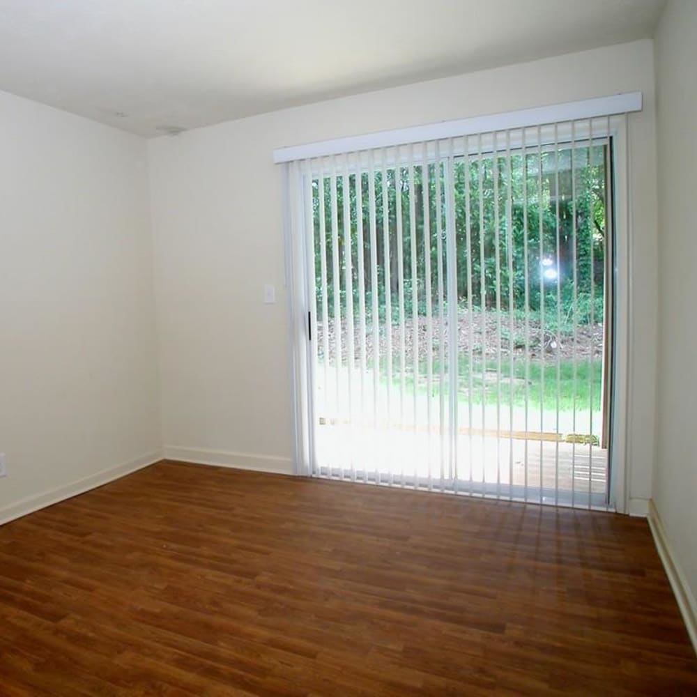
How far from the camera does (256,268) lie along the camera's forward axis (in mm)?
3529

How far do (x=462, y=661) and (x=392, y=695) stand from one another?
0.28 meters

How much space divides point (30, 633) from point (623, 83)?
3.64 meters

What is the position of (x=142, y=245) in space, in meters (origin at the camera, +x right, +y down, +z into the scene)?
(-1.56, -0.78, 3.79)

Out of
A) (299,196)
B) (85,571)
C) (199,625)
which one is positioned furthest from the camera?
(299,196)

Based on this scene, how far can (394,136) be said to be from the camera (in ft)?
9.88

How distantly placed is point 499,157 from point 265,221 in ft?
5.19

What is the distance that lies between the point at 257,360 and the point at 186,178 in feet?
4.76

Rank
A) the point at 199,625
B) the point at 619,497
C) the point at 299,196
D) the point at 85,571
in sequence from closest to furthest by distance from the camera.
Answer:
the point at 199,625, the point at 85,571, the point at 619,497, the point at 299,196

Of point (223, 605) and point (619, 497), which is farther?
point (619, 497)

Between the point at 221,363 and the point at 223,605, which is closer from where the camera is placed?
the point at 223,605

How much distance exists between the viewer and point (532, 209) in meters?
2.74

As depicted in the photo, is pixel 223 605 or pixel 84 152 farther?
pixel 84 152

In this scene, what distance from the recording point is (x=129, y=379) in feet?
12.1

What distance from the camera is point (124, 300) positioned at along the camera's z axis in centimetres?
364

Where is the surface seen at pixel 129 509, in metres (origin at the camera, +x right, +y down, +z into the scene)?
(-1.32, 0.97, 3.01)

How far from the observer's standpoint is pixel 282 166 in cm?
335

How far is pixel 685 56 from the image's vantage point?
76.7 inches

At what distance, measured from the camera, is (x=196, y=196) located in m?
3.68

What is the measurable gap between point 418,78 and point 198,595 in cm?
294

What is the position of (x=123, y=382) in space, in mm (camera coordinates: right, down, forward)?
(-1639, 246, 3637)

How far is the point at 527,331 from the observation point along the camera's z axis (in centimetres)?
279

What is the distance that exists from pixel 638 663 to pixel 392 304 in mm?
2091
